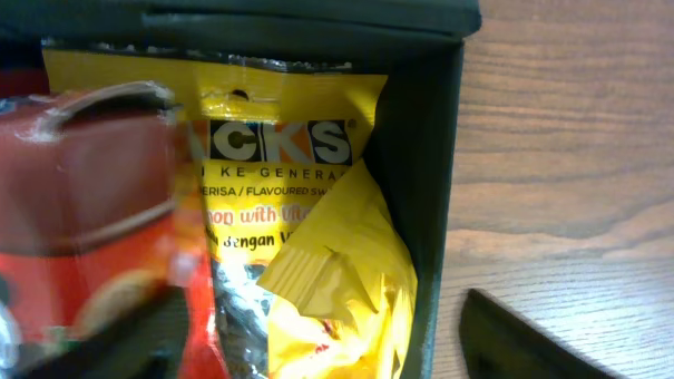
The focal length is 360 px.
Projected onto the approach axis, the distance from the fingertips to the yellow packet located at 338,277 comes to 1.2 centimetres.
